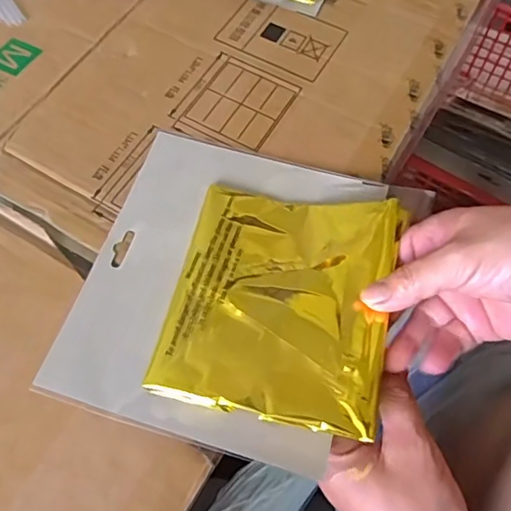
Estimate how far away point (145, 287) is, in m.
0.314
